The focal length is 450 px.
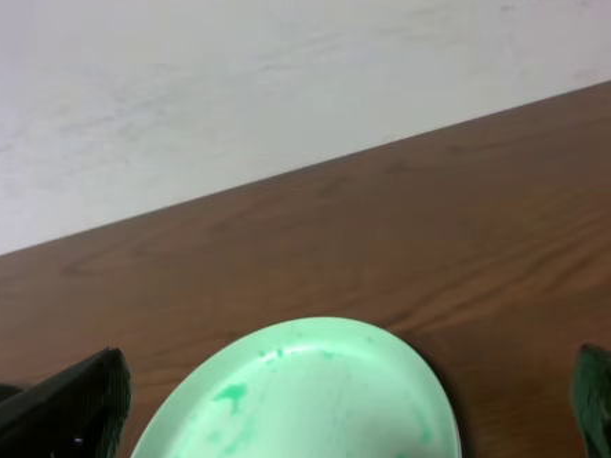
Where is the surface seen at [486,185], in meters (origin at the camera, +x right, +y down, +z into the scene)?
(0.189, -0.045, 0.452)

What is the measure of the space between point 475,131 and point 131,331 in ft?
1.513

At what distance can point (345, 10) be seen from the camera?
1.722ft

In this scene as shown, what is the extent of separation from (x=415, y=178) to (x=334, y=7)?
225mm

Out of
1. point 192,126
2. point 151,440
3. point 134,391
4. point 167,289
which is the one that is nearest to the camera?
point 151,440

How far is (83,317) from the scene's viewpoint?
1.552 ft

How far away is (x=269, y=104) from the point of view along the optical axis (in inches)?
22.79

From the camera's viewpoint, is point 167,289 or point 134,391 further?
point 167,289

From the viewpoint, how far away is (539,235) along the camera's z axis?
36.3cm

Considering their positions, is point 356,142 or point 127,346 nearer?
point 127,346

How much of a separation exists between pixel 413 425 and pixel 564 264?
17.9cm

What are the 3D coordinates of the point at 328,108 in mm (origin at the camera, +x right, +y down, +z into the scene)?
(32, -158, 584)

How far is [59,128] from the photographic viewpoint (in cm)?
58.7

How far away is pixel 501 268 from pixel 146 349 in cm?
30.6

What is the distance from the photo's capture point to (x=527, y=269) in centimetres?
33.4

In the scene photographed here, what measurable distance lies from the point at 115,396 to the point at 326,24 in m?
0.524

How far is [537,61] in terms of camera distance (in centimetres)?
55.9

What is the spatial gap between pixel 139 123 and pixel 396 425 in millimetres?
491

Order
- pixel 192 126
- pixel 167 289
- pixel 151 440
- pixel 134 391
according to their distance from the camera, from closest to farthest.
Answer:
1. pixel 151 440
2. pixel 134 391
3. pixel 167 289
4. pixel 192 126

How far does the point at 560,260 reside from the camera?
0.331m

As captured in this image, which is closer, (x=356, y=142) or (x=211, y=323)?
(x=211, y=323)

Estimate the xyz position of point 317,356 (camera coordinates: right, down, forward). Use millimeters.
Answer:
(9, 88, 309)

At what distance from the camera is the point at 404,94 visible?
57.7cm
